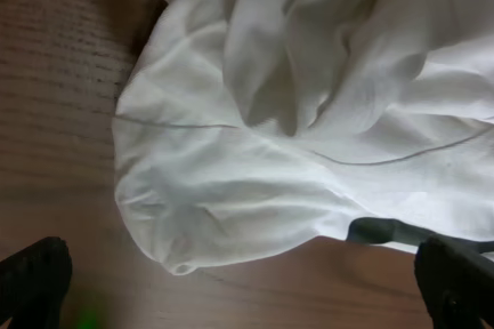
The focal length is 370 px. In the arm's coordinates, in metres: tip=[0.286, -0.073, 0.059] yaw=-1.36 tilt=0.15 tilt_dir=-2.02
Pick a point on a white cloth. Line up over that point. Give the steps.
White cloth: pixel (370, 78)
Spot straight below the gripper: (228, 164)
Gap right in the image ≈ 0.028 m
Gap up in the image ≈ 0.047 m
Image right, in the arm's axes = (cos(yaw), sin(yaw)) = (cos(-1.36), sin(-1.36)) = (0.209, -0.978)
Image up, in the arm's axes = (-sin(yaw), cos(yaw)) = (0.978, 0.209)
Move = gap right · image right + gap up · image up = 0.028 · (0.209, -0.978) + 0.047 · (0.978, 0.209) = (0.052, -0.018) m
New position = tip + move = (0.286, -0.073) + (0.052, -0.018) = (0.338, -0.091) m
Distance to move = √(0.052² + (-0.018)²) = 0.055 m
Already lined up (within 0.02 m)? 0.055 ≥ 0.02, so no
